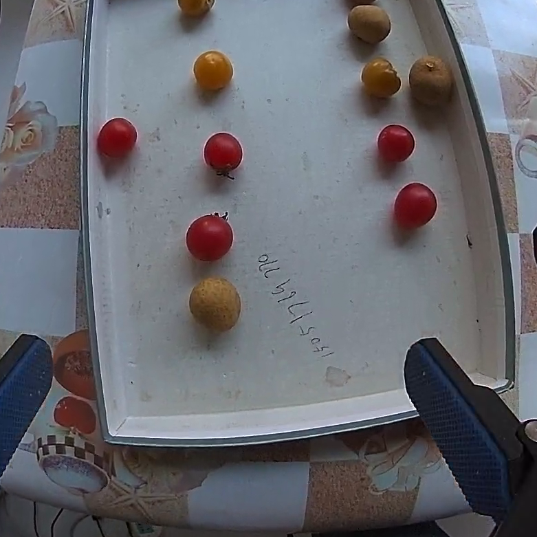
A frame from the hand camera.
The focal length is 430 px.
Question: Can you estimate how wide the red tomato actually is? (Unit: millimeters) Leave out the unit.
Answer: 23

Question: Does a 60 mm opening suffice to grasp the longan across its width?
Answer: Yep

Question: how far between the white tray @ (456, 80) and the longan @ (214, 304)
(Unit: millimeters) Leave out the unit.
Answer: 180

